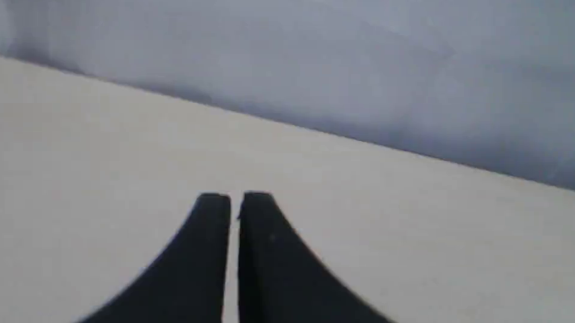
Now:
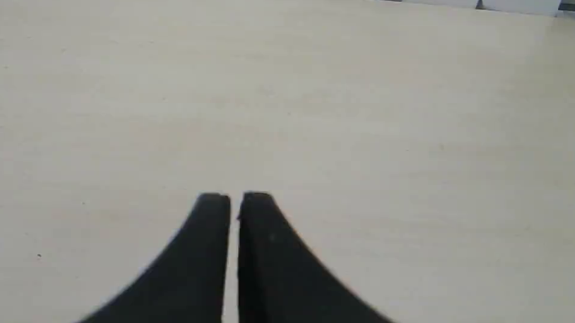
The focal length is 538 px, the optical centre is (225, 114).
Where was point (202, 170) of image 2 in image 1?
out of view
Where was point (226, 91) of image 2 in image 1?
[394, 281]
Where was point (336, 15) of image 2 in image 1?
[521, 203]
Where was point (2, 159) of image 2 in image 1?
hidden
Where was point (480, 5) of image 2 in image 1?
out of view
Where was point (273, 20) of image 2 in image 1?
[451, 201]
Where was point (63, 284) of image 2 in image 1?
out of view
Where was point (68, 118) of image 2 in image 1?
hidden
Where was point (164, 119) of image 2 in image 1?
hidden
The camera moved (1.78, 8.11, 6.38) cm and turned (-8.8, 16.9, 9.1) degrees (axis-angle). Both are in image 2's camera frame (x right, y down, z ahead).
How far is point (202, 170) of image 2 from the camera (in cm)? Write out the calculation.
Same point in image 1: out of view, so can't triangulate
Depth by eye ≈ 39.4 cm
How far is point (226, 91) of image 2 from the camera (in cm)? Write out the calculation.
Same point in image 1: (394, 281)
Lens distortion: small
With the camera's turn undone = (394, 281) rotated by (8.8, -16.9, -9.1) degrees = (244, 174)
Shift in y = 174 - 91 = 83 px
Pixels from centre = 174 - 114 = 60 px
Depth = (focal length * move down - pixels from centre * move ahead) / shift = (538 * 8.11 - 60 * 6.38) / 83 = (4363.18 - 382.8) / 83 = 3980.38 / 83 = 48.0 cm
